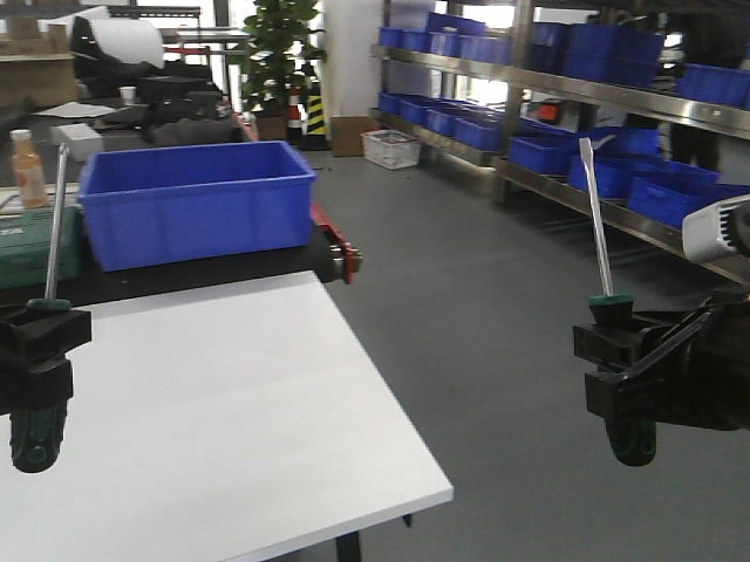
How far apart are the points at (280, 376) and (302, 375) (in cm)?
3.7
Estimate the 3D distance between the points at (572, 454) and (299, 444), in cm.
126.4
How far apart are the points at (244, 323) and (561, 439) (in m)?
1.263
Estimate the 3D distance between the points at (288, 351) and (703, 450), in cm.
150.0
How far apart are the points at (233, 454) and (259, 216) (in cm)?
60.5
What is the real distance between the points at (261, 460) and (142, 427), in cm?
20.1
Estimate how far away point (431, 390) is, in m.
2.129
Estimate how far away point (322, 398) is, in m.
0.908
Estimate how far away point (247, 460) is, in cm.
79.0
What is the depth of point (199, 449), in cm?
81.0
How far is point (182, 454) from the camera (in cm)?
80.3
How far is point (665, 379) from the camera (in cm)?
28.2
